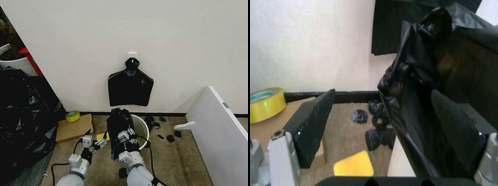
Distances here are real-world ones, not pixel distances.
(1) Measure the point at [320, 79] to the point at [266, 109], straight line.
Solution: 17.8 centimetres
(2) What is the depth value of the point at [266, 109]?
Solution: 37.6 centimetres
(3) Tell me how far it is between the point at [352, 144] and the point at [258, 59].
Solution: 37.3 centimetres
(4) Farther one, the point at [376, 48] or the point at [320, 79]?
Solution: the point at [320, 79]
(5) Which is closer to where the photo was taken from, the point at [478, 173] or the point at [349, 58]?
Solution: the point at [478, 173]
